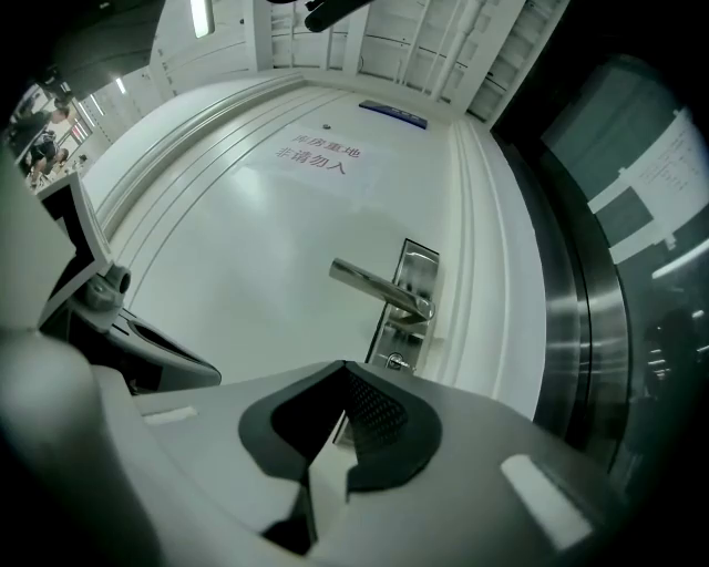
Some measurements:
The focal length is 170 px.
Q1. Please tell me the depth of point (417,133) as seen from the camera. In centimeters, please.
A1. 46 centimeters

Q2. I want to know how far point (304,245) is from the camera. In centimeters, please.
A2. 26 centimeters

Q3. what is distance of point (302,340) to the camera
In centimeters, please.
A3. 21 centimeters

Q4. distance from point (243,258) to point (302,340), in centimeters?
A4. 16 centimeters

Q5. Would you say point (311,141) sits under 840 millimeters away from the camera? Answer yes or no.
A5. yes

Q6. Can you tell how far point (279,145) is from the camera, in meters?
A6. 0.34 meters

